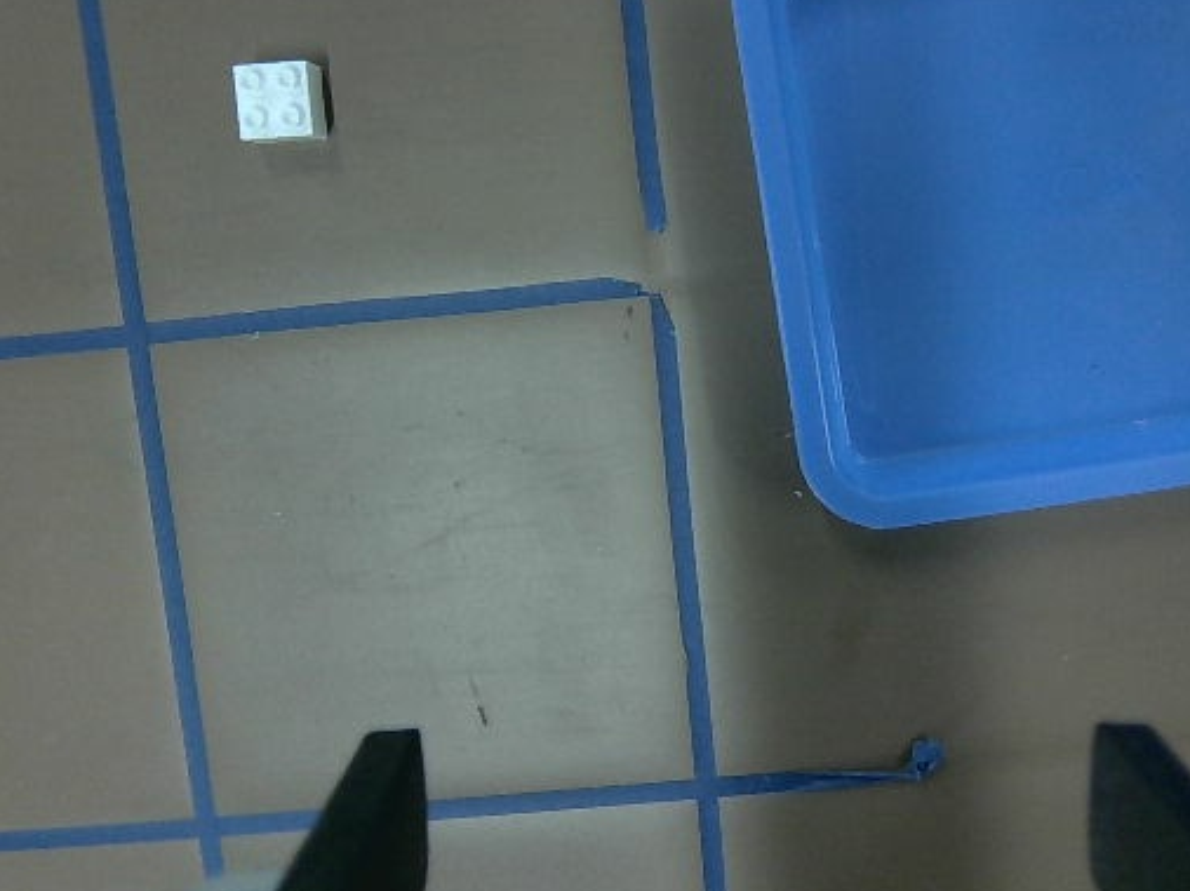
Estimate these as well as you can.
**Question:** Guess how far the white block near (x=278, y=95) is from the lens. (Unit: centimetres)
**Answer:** About 47.5 centimetres.

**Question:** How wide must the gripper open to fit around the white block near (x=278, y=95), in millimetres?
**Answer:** About 37 millimetres.

